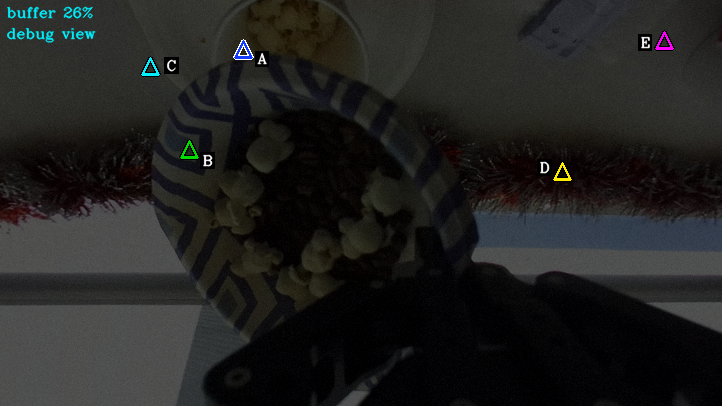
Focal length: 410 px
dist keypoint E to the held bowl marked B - 42 centimeters
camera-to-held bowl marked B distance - 18 centimeters
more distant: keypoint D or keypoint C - Keypoint D
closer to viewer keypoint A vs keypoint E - Keypoint A
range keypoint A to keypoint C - 13 centimeters
